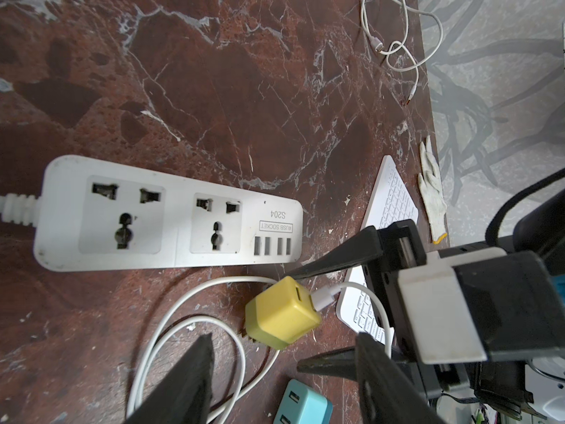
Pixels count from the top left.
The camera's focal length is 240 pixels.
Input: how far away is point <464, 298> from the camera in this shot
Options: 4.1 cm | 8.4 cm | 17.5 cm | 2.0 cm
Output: 8.4 cm
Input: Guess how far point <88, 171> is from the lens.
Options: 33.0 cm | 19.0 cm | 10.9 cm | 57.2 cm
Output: 10.9 cm
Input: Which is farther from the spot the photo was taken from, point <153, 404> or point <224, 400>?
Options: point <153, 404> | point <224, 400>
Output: point <224, 400>
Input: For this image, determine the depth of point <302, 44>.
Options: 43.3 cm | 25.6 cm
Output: 25.6 cm
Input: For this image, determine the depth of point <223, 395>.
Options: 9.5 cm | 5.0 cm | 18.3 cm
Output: 18.3 cm
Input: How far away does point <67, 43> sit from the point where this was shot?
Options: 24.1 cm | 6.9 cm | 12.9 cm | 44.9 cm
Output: 12.9 cm
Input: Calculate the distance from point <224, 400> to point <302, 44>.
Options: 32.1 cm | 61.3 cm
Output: 32.1 cm
